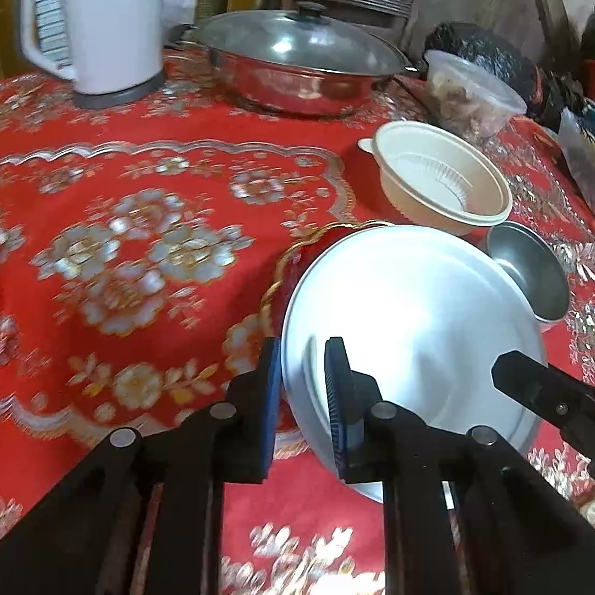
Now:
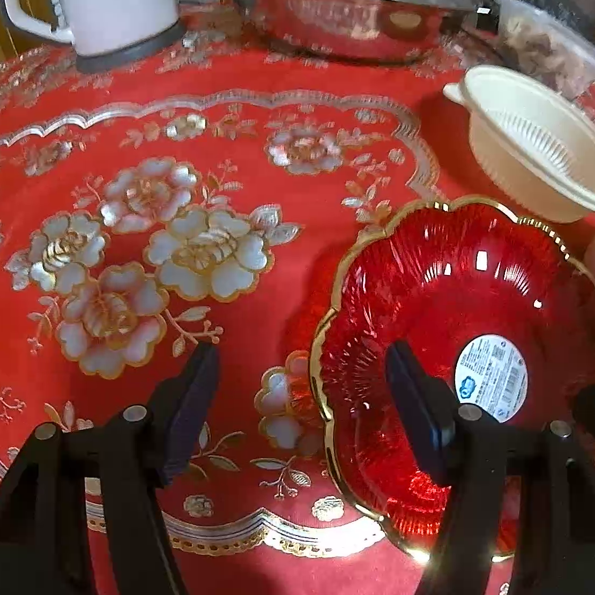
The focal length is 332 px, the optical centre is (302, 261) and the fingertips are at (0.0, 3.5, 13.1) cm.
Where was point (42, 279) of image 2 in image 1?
[66, 270]
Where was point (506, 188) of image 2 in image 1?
[404, 212]
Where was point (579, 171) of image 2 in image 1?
[477, 197]
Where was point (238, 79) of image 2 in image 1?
[210, 129]
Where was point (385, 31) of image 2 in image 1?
[325, 94]
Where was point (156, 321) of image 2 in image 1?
[157, 298]
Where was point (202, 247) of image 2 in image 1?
[188, 251]
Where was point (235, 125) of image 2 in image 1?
[208, 166]
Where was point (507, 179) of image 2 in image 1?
[403, 206]
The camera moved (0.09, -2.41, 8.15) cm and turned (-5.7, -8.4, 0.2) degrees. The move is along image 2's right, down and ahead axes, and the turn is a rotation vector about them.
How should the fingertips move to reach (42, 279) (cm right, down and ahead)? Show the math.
Match in image 1: (66, 270)
Lens distortion: too large to triangulate
Estimated depth ≈ 14.5 cm
Right of the camera ≈ -14.7 cm
Down from the camera ≈ 1.0 cm
From the fingertips = (right, down, depth) - fingertips = (-14.7, 1.0, 14.5) - (0.0, 3.5, 13.1) = (-14.7, -2.5, 1.4) cm
Would closing now pinch that exact spot? no
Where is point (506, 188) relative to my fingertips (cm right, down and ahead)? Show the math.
Match in image 1: (404, 212)
Lens distortion: too large to triangulate
Estimated depth ≈ 17.7 cm
Right of the camera ≈ 12.9 cm
Down from the camera ≈ -4.6 cm
From the fingertips = (right, down, depth) - fingertips = (12.9, -4.6, 17.7) - (0.0, 3.5, 13.1) = (12.9, -8.1, 4.6) cm
Would closing now pinch that exact spot? no
